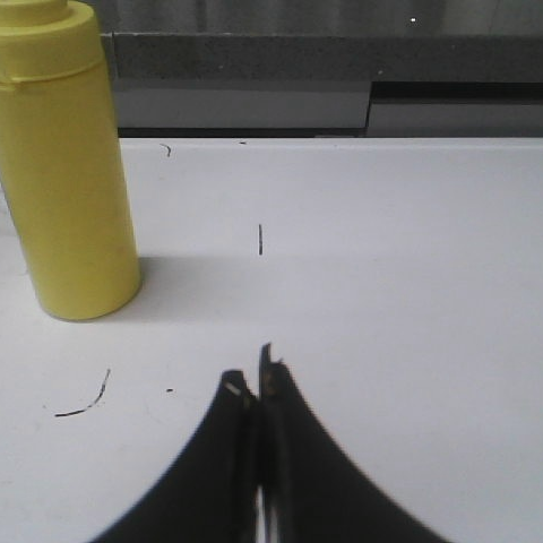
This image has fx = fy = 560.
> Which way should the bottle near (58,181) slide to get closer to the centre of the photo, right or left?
right
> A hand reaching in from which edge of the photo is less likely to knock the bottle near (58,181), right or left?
right
